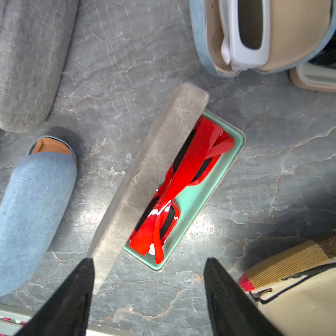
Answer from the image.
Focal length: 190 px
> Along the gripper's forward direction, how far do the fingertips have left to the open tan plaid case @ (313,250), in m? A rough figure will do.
0.04 m
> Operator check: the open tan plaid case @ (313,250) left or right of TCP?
Right
